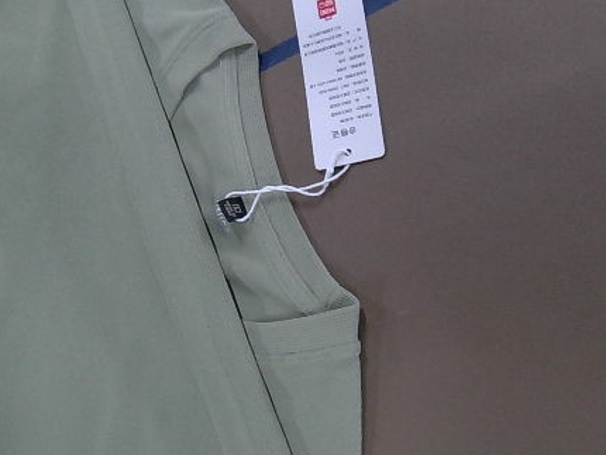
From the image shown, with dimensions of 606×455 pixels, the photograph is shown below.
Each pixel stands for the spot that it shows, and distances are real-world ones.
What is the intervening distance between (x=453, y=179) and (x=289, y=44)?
121mm

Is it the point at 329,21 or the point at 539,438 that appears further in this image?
the point at 329,21

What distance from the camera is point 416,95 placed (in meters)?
0.334

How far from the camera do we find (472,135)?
32.1 centimetres

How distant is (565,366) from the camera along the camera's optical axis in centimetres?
29.8

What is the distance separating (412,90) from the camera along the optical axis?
33.5cm

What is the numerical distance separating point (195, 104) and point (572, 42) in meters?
0.209

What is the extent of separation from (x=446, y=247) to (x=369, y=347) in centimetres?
6.6

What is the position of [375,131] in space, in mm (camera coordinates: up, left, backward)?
(50, -38, -342)

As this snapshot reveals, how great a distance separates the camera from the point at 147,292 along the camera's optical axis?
1.303 feet

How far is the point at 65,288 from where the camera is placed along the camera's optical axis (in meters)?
0.424

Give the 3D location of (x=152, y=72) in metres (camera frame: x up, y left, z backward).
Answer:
(0.094, 0.091, -0.400)

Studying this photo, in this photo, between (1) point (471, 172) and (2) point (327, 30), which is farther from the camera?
(2) point (327, 30)

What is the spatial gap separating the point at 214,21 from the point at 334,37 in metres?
0.074

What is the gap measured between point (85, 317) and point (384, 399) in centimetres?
19.9

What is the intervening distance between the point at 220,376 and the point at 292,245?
8.7 centimetres

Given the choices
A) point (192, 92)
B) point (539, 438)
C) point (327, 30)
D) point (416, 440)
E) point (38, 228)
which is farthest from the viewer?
point (38, 228)

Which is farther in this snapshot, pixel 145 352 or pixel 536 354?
pixel 145 352

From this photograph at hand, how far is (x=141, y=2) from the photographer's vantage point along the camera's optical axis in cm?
40.5

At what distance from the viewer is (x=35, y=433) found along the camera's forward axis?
429 millimetres

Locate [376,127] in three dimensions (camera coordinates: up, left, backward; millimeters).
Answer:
(53, -39, -341)

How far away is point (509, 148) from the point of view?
313 mm

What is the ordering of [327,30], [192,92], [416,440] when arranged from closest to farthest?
1. [416,440]
2. [327,30]
3. [192,92]
